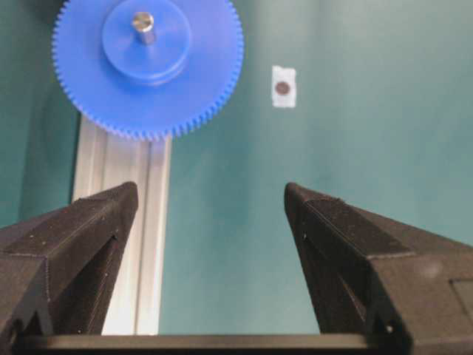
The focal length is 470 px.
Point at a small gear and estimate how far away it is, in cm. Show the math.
Position in the image: (148, 68)
Endpoints: (55, 70), (240, 70)
Size in pixels = 240 − 55 = 185 px
True size ≈ 11.9 cm
Depth = focal length × true size / size in pixels = 470 × 11.9 / 185 = 30.2 cm
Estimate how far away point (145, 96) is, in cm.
30.1
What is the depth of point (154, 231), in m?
0.324
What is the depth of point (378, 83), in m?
0.368
